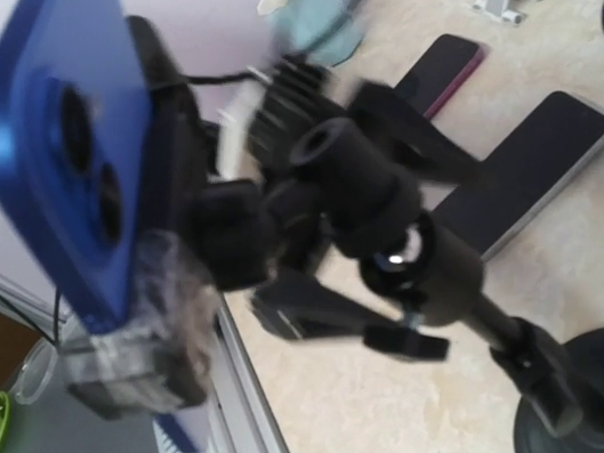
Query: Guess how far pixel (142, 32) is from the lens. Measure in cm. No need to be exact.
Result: 28cm
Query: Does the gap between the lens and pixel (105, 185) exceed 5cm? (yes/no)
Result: yes
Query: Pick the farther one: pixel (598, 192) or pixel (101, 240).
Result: pixel (598, 192)
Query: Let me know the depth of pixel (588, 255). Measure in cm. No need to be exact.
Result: 35cm
